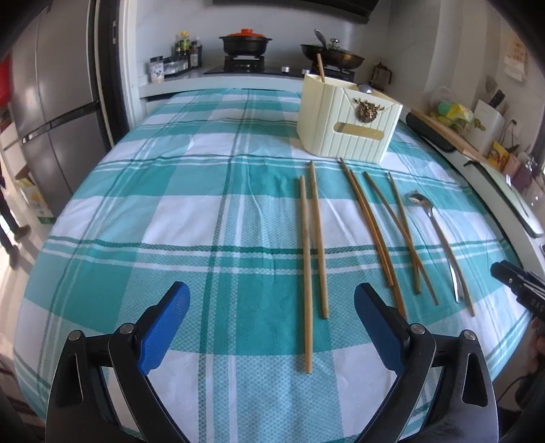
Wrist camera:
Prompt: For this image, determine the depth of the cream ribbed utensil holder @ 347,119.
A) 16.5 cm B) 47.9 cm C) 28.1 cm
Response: C

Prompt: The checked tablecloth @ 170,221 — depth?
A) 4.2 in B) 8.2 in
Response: B

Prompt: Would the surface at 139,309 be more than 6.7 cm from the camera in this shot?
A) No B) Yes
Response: B

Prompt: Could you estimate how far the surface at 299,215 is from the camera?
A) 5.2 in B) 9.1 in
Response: B

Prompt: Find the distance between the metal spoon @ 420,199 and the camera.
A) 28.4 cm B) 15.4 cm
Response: A

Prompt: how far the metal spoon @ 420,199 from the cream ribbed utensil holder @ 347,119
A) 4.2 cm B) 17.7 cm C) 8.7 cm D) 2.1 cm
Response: B

